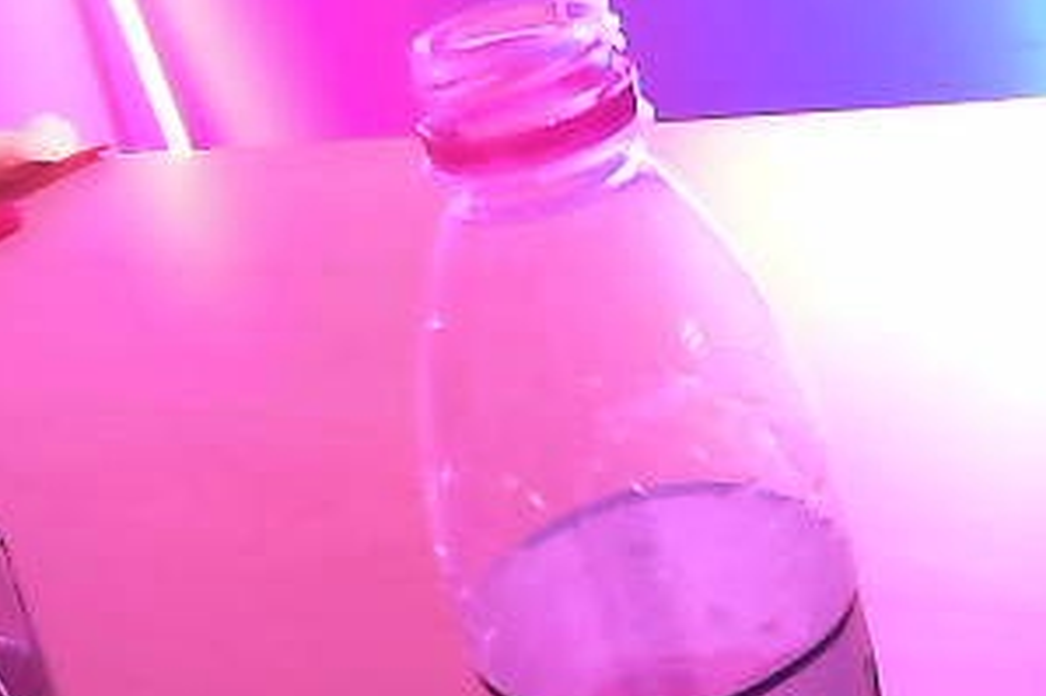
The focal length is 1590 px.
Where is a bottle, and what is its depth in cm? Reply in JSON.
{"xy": [638, 526], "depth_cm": 23.1}
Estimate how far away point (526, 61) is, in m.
0.22
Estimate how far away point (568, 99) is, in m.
0.22
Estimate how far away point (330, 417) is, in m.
0.66
